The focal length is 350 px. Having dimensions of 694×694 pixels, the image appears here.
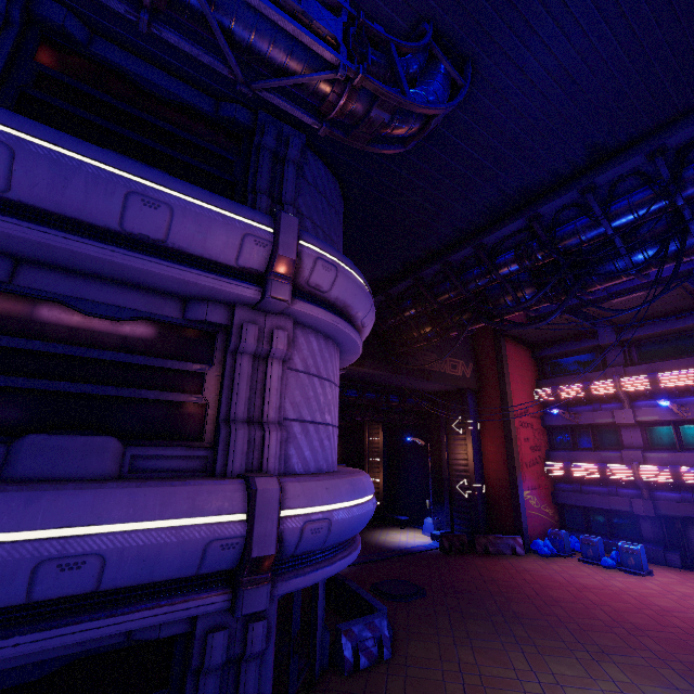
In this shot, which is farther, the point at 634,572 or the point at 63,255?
the point at 634,572

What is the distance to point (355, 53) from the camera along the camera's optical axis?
5285mm

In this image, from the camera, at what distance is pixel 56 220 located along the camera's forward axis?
4.80 metres

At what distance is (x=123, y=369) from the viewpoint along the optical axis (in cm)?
555

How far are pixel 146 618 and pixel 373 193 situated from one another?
10731mm

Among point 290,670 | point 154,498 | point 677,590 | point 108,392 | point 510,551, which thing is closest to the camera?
point 154,498

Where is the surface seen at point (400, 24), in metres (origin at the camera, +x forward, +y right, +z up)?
(6.40, 0.99, 5.95)

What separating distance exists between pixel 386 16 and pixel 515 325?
386 inches

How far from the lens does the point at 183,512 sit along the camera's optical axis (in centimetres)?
449

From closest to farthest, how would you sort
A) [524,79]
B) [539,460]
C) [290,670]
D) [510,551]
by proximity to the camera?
[290,670]
[524,79]
[510,551]
[539,460]

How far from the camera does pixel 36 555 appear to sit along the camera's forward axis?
362 centimetres

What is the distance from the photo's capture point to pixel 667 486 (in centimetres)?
1797

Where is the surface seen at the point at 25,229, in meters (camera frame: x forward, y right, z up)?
(4.48, -4.15, 1.52)

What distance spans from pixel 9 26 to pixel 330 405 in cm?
842

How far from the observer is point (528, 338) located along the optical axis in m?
23.4

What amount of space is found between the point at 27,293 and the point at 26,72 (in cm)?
379

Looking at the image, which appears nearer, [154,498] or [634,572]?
[154,498]

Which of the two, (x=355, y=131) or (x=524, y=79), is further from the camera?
(x=524, y=79)

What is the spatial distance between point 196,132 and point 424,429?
23764mm

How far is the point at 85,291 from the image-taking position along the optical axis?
538 cm

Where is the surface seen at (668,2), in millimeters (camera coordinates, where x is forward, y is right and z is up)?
(6027, 5585, 5980)

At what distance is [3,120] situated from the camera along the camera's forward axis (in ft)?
14.3

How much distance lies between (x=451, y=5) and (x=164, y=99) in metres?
5.66
